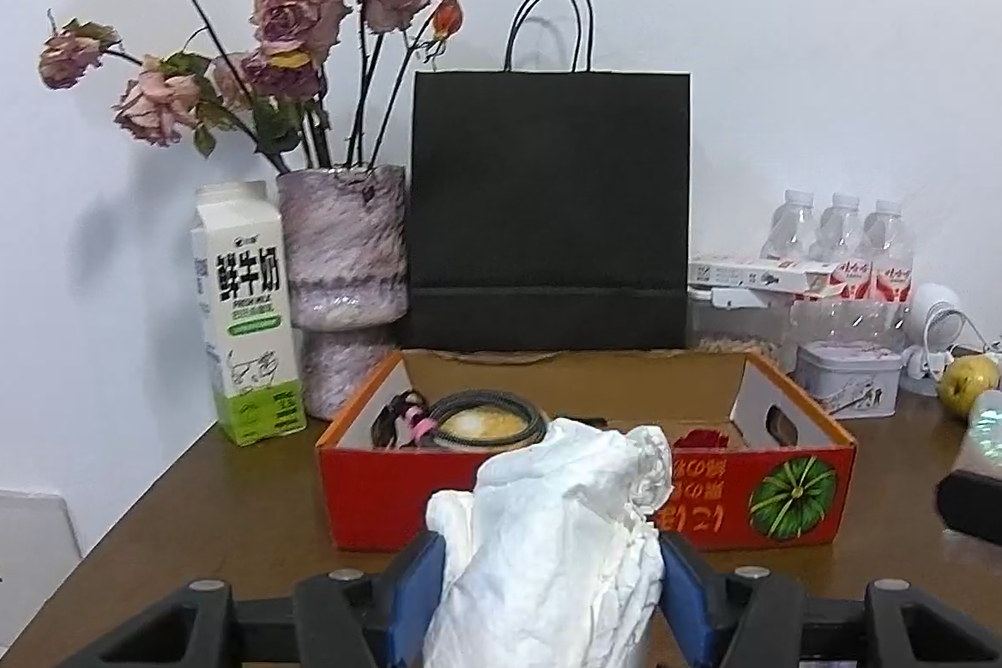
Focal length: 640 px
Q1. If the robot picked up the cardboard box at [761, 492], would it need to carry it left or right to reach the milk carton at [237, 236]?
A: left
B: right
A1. A

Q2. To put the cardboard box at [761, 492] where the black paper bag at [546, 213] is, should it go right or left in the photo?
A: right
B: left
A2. B

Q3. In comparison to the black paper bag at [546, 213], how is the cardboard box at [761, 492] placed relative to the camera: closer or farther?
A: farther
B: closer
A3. B

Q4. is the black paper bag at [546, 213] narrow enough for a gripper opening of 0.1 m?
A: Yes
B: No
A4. B

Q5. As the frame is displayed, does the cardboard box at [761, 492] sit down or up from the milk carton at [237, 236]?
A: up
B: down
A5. B

